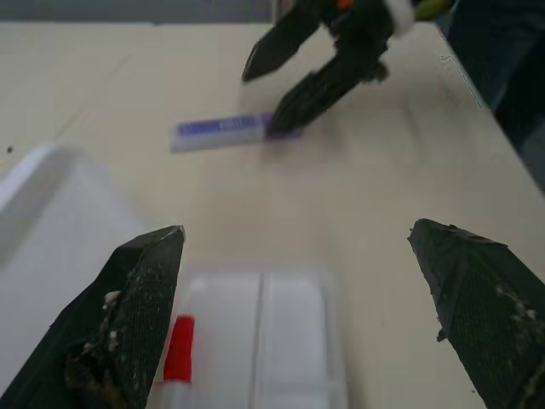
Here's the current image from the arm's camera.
* **the surface at 281,181–the surface at 336,336 distance (centimetres):** 12
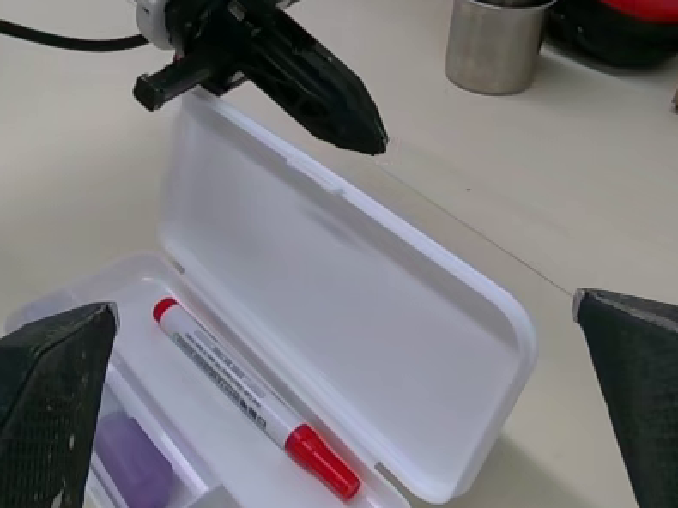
* **the surface at 464,496–the surface at 393,169 distance (centimetres):** 23
